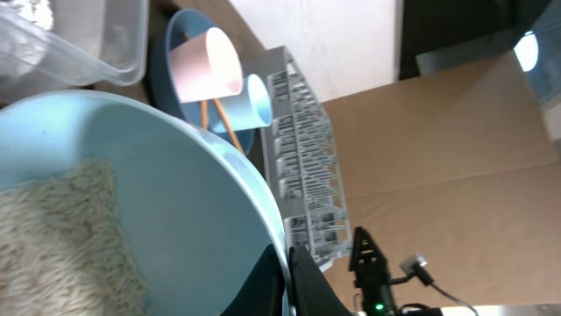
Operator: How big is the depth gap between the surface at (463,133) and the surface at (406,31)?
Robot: By about 18.2 cm.
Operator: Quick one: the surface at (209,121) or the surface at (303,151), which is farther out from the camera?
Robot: It's the surface at (303,151).
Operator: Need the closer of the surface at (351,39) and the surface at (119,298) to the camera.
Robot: The surface at (119,298) is nearer the lens.
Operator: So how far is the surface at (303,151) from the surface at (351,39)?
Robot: 36.9 cm or so.
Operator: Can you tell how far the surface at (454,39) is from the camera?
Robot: Maybe 91.5 cm.
